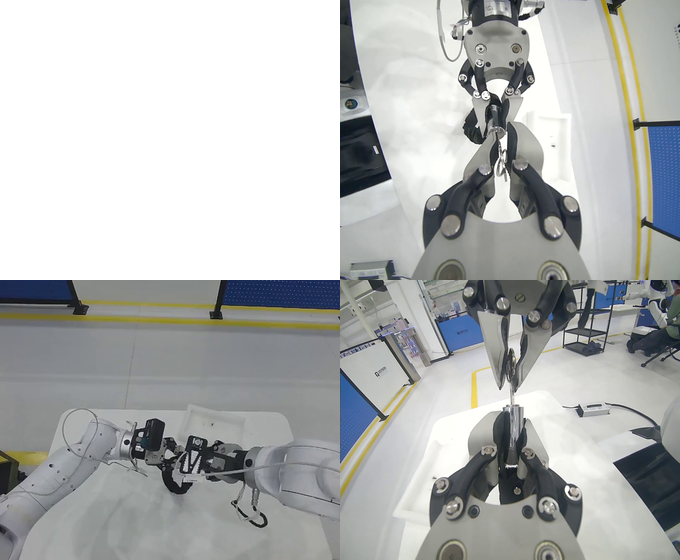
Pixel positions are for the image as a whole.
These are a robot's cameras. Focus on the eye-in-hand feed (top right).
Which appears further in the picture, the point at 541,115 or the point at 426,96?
the point at 541,115

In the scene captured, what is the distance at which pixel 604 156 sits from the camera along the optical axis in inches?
60.23

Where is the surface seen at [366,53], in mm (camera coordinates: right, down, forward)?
(-389, -232, 312)

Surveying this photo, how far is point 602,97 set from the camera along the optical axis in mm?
1461

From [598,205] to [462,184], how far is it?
1950 millimetres

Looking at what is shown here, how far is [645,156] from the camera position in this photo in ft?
5.958

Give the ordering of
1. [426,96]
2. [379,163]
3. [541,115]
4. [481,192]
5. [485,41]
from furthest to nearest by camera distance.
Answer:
[379,163], [541,115], [426,96], [485,41], [481,192]

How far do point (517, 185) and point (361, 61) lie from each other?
519mm

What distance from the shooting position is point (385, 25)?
0.318 metres

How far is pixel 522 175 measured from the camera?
3.19 inches

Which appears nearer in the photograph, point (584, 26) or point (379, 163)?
point (379, 163)

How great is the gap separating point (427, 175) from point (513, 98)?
1.216 ft

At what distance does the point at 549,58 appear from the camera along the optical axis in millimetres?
1173

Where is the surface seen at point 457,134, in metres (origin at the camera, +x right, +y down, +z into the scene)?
(-0.165, -0.016, 0.410)

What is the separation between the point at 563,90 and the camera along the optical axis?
4.117ft

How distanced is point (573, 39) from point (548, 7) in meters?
0.382

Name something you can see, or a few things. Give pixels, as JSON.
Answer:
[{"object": "key ring", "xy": [501, 164]}, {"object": "black cable", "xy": [470, 129]}]

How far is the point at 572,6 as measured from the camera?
1238mm
